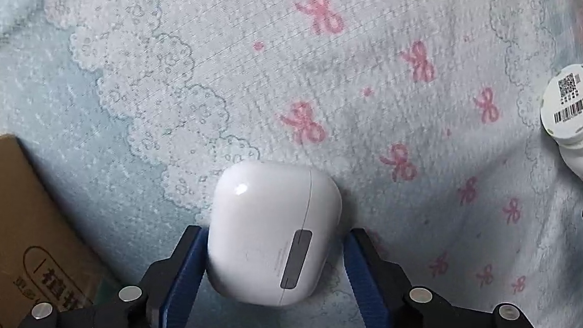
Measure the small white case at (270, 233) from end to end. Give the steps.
True size ≈ 4.0 cm
Edges: (209, 224), (330, 243)
Size in the image = √((330 − 209)² + (243 − 224)²) = 122 px
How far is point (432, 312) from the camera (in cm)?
6.6
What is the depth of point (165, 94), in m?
0.10
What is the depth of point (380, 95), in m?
0.10
